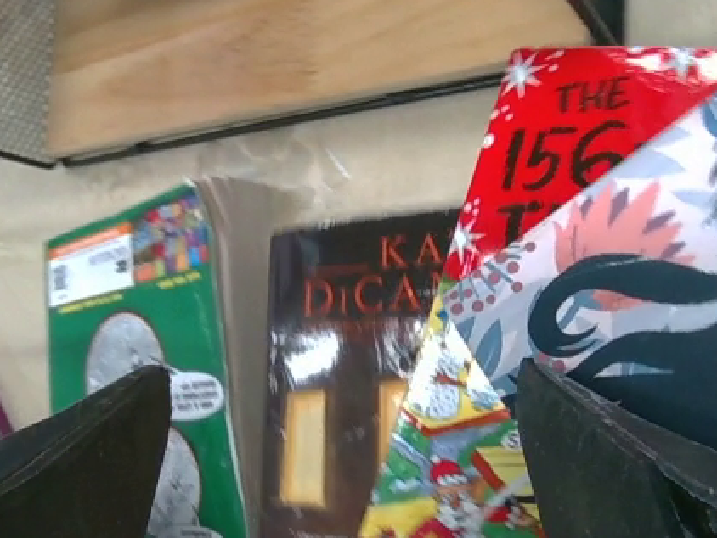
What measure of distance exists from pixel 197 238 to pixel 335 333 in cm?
7.4

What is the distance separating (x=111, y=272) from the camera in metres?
0.290

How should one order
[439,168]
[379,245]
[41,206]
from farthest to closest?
[41,206] → [439,168] → [379,245]

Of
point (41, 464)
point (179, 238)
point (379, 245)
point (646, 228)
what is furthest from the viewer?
point (179, 238)

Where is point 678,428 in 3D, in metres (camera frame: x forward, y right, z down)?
(0.123, 0.060, 0.030)

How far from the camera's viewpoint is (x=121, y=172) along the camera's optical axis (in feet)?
1.096

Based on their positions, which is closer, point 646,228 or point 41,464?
point 41,464

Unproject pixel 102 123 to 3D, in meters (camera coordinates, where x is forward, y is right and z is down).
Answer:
(0.323, -0.123, -0.070)

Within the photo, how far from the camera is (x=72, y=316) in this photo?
12.08 inches

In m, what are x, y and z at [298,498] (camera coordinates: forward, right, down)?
(0.210, -0.019, 0.073)

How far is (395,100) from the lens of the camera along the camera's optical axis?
238mm

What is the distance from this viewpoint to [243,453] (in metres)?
0.236

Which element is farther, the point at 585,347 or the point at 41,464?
the point at 585,347

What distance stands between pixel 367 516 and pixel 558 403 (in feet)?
0.263

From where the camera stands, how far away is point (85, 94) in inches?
13.11

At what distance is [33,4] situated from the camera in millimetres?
400

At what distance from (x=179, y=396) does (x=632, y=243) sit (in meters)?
0.181

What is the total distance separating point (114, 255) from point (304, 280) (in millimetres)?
111

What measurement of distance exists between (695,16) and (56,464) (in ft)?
0.633

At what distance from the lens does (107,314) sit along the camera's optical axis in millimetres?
289

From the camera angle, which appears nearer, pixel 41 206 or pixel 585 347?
pixel 585 347

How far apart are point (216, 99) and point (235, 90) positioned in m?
0.011

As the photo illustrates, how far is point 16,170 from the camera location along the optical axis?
0.396 meters
